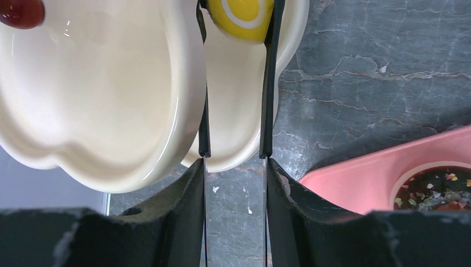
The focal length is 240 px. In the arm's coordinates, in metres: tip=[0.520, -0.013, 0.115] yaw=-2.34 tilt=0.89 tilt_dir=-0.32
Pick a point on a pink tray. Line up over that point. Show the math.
Pink tray: pixel (354, 183)
Where the gripper would land: (283, 143)
Gap right in the image ~ 0.064 m
Gap up in the image ~ -0.030 m
Image right, in the arm's axes = (cos(yaw), sin(yaw)) = (cos(-2.34), sin(-2.34)) = (-0.696, -0.718)
Image up, in the arm's axes = (-sin(yaw), cos(yaw)) = (0.718, -0.696)
Move = gap right * image right + gap up * image up = 0.064 * (-0.696, -0.718) + (-0.030) * (0.718, -0.696) = (-0.066, -0.025) m
Goal = tip + move = (0.520, -0.013) + (-0.066, -0.025) = (0.454, -0.038) m
Length of the move = sqrt((-0.066)**2 + (-0.025)**2) = 0.071 m
Lined up before the move (within 0.02 m)? 0.071 >= 0.02, so no
